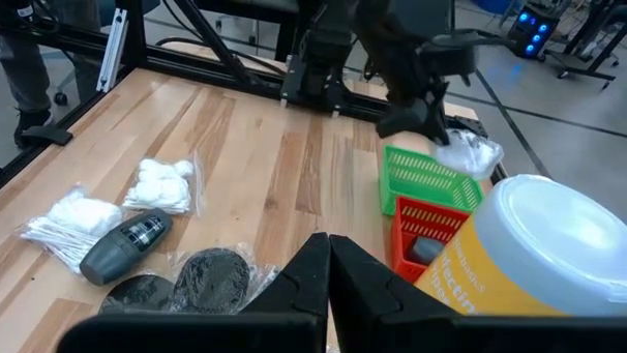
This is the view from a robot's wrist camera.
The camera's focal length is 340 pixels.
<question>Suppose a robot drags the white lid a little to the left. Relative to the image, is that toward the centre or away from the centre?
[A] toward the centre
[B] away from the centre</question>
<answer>A</answer>
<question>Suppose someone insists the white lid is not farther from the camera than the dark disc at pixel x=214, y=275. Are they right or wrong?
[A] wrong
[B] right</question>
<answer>B</answer>
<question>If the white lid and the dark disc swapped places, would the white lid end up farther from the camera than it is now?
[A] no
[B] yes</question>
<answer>B</answer>
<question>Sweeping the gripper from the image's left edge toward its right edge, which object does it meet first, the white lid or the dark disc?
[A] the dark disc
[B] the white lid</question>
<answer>A</answer>
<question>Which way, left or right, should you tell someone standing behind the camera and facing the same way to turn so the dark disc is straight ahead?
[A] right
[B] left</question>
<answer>B</answer>
